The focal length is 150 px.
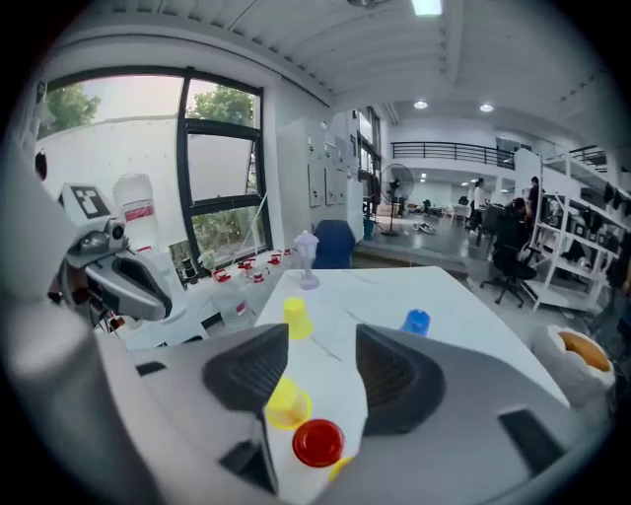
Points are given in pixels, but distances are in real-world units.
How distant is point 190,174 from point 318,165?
1315 millimetres

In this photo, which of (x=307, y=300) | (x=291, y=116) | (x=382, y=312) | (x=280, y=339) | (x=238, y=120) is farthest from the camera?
(x=291, y=116)

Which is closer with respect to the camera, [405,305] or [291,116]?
[405,305]

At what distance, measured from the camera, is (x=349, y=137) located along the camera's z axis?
2.710 m

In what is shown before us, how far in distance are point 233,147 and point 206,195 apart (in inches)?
25.81

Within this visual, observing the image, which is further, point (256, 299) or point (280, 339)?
point (256, 299)

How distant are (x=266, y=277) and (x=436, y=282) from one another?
108.7 cm

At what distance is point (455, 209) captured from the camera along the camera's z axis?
360.9cm

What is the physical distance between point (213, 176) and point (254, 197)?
53.9cm

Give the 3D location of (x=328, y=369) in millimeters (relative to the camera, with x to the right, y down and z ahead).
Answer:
(16, 226, 238)

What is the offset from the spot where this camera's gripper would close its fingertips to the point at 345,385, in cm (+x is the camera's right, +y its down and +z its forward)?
(5.1, 18.4, 10.0)

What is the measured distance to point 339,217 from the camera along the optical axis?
1.946m

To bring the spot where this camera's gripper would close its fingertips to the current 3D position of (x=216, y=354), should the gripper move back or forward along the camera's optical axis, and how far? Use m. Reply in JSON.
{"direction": "back", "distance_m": 0.056}

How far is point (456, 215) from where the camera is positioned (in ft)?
11.889

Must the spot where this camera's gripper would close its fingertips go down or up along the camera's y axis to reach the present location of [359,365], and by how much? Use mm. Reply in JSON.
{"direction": "down", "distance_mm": 37}

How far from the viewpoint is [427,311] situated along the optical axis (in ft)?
1.160

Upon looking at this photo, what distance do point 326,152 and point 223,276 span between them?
1.645 meters

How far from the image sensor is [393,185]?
105.70 inches

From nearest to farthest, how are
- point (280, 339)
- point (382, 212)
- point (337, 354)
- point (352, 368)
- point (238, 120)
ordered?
point (280, 339) → point (352, 368) → point (337, 354) → point (238, 120) → point (382, 212)

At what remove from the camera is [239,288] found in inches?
43.33

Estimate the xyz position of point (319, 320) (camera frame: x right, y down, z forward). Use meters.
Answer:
(-0.002, 0.180, 0.364)

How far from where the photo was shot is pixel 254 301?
1.124 metres

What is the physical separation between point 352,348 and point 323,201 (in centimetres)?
153.2

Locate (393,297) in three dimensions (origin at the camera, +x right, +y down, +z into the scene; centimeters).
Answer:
(23.1, 14.8, 43.0)

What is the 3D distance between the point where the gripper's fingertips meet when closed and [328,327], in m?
0.270

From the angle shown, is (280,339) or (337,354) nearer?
(280,339)

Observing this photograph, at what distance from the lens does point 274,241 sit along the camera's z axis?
76.31 inches
